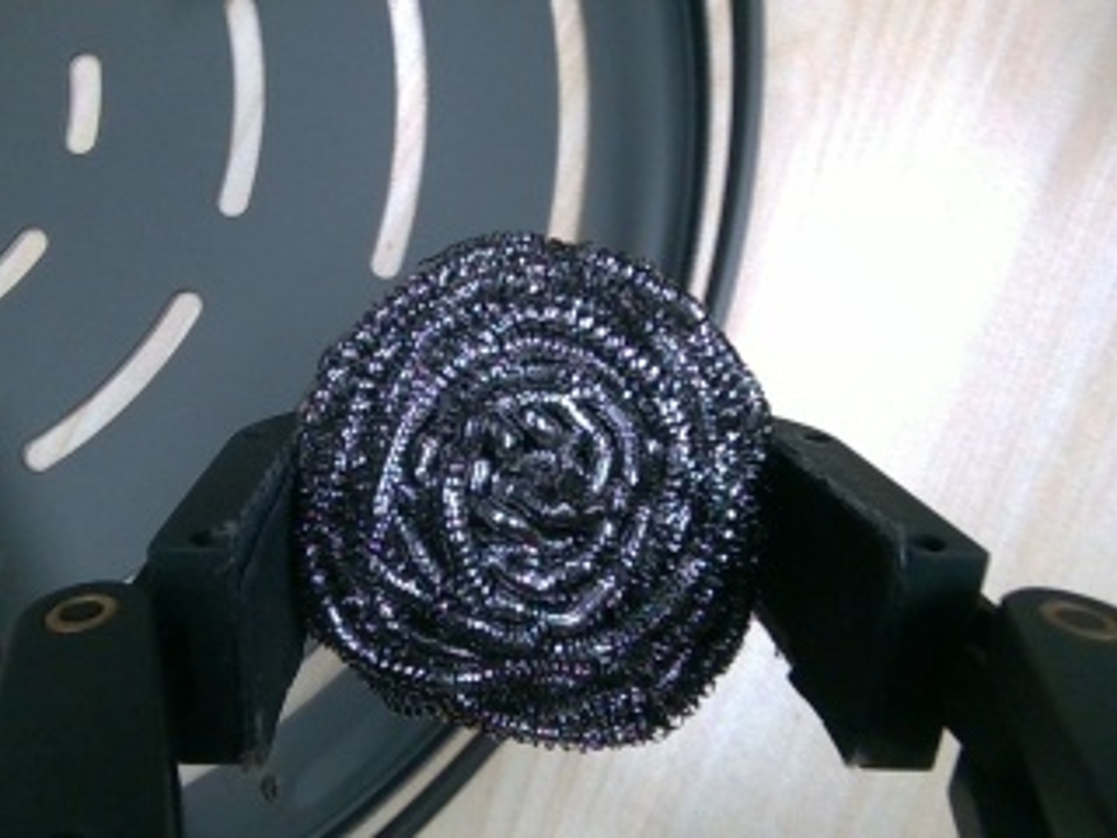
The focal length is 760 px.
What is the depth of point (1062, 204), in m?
0.192
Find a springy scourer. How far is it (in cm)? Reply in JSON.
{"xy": [535, 410], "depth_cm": 8.4}
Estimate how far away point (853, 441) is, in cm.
18.7
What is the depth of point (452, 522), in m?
0.084
